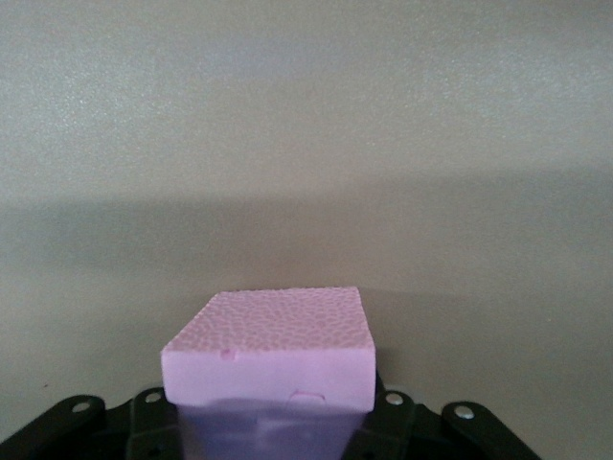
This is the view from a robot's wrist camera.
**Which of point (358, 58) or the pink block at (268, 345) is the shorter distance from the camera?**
pink block at (268, 345)

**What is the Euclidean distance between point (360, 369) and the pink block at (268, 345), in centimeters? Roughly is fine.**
3

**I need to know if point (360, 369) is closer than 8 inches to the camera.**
yes

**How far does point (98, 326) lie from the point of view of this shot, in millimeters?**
164

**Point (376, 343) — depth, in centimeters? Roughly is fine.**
16

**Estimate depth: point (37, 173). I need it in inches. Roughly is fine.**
6

